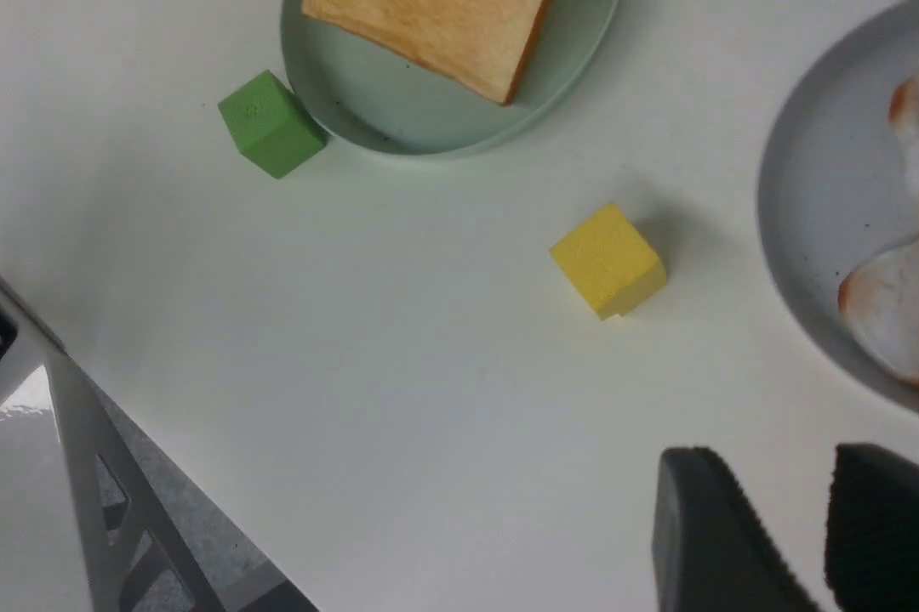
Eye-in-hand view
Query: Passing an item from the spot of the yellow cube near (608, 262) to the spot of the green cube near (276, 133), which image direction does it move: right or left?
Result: left
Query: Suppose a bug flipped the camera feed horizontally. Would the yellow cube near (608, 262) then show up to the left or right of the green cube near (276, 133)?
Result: left
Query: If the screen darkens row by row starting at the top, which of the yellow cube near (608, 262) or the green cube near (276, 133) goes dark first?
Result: the green cube
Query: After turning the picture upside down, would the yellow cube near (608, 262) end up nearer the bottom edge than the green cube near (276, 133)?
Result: no
